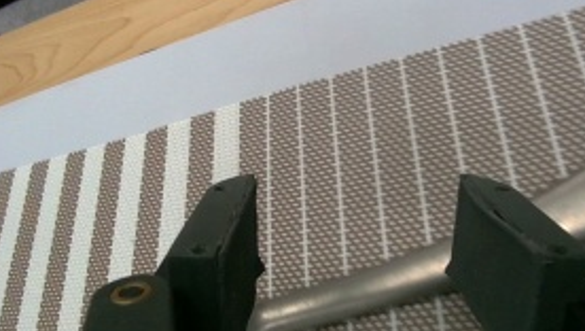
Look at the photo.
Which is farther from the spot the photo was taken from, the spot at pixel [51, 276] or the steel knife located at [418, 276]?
the spot at pixel [51, 276]
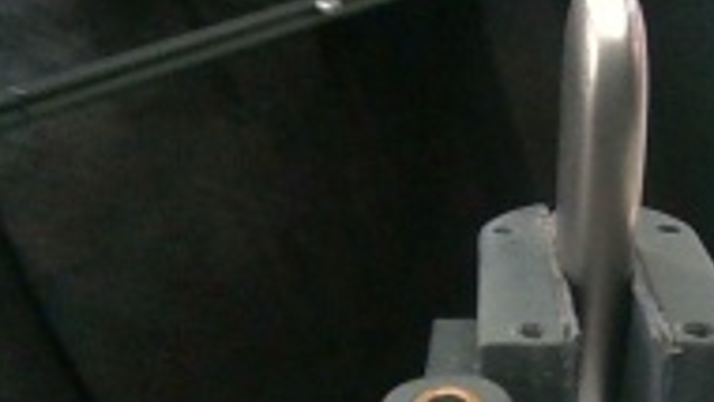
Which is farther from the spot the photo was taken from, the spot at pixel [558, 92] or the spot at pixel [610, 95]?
the spot at pixel [558, 92]
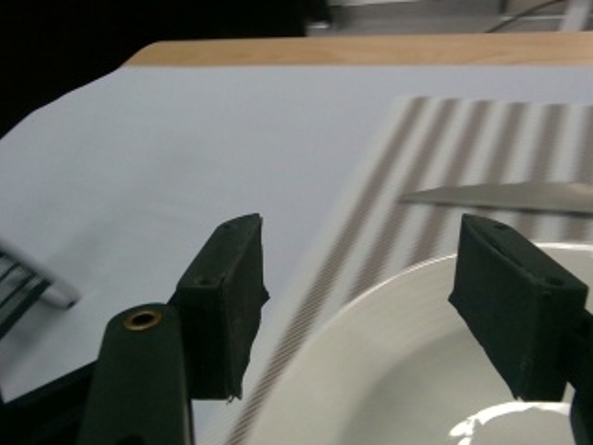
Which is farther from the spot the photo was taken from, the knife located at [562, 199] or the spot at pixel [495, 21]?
the spot at pixel [495, 21]
